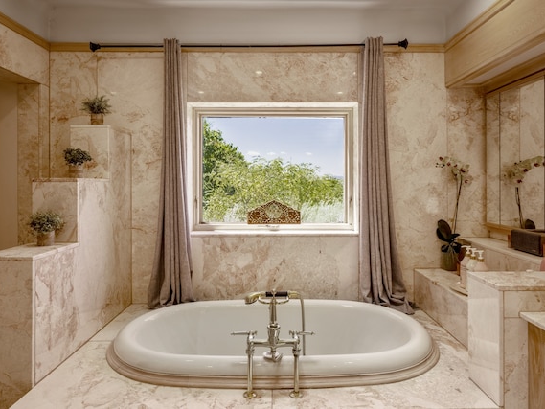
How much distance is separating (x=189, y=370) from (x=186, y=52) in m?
2.22

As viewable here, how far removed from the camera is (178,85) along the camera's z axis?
8.81ft

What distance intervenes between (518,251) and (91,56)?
10.7 feet

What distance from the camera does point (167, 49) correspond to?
2.68 meters

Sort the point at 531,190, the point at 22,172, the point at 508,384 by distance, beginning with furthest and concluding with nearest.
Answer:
1. the point at 22,172
2. the point at 531,190
3. the point at 508,384

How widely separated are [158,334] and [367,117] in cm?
203

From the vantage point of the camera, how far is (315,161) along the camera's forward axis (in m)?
3.02

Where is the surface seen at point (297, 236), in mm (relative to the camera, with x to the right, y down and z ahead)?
(189, 239, 2775)

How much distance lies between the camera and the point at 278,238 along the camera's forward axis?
2775mm

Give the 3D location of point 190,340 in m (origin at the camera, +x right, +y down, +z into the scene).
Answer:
(-0.52, 0.86, 2.32)

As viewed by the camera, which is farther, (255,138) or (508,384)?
(255,138)

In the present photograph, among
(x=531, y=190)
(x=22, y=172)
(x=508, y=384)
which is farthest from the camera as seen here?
(x=22, y=172)

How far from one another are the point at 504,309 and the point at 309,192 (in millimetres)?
1761

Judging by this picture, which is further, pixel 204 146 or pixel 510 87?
pixel 204 146

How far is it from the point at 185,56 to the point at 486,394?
2.76 metres

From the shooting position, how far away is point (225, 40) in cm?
278

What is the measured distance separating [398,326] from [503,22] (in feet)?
6.07

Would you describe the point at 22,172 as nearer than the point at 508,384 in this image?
No

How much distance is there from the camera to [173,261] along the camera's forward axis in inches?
104

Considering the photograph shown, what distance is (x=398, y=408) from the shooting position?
1477 mm

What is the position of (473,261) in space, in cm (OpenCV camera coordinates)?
(116, 33, 211)

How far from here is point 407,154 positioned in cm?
281

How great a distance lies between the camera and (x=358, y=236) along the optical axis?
2.77 metres
